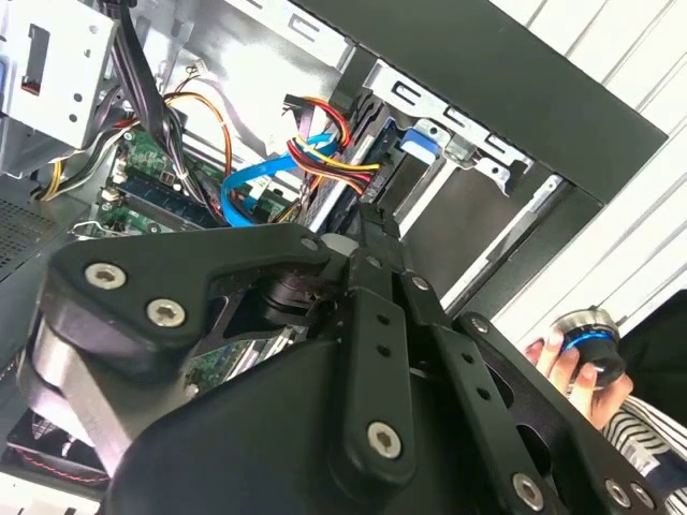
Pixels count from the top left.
Query: What distance is the spot at pixel (117, 239) from the camera at in millimeters? Number only.
Result: 79
Query: For this image, determine the depth of the spot at pixel (519, 262). Measure in millimeters. Number only.
Result: 207
Query: The spot at pixel (646, 35) — depth in millimeters? Number only.
Result: 314
Query: Can you tell how far the spot at pixel (403, 372) is from the camera in millimeters? Number only.
Result: 78
Query: How far from the camera would you say the spot at pixel (476, 117) is in millimeters? Number only.
Result: 171
Query: what is distance of the spot at pixel (492, 146) to the camera
Measure in millimeters. Number only.
Result: 182
Query: How far would I have to move to get from the spot at pixel (492, 146) to the spot at pixel (277, 74) in a straight line in millimeters? Number only.
Result: 205
Query: Work out how far the spot at pixel (277, 74) is from the camera's viewpoint. Measure in millimeters. Number only.
Result: 326
